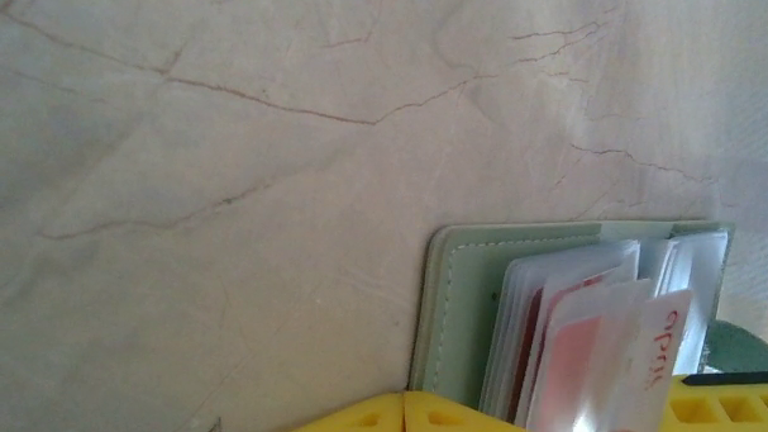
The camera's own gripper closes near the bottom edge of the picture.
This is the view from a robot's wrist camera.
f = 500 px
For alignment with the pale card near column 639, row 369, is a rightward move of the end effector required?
yes
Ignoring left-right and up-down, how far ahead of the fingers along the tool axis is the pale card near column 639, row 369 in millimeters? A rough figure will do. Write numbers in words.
nineteen millimetres
